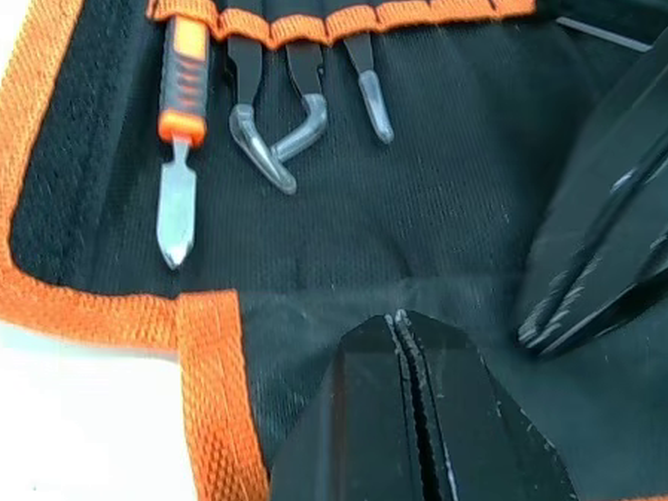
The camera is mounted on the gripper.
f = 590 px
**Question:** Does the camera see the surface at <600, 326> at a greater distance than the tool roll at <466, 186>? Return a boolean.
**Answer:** False

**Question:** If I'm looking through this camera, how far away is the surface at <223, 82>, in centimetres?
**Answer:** 14.0 cm.

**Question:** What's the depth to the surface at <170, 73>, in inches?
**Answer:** 5.1 in.

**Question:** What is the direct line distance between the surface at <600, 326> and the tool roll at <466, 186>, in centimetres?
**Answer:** 4.1 cm.

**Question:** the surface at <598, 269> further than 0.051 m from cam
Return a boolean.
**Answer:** True

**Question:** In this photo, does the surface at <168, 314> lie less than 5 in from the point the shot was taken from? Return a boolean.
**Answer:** True

